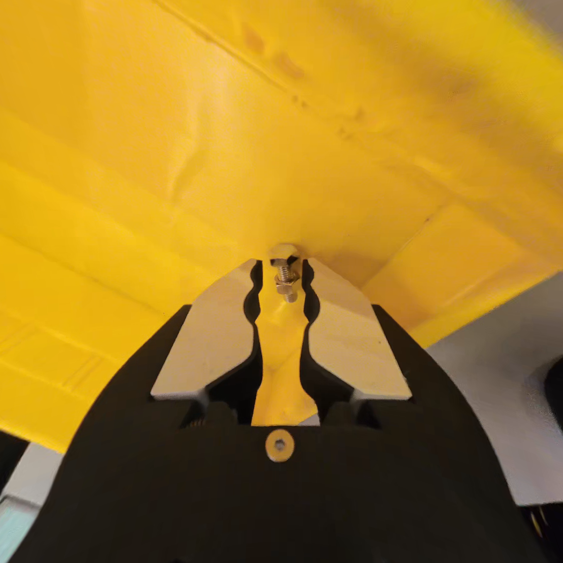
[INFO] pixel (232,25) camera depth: 94 mm
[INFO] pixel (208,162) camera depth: 125 mm
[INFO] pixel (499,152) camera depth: 90 mm
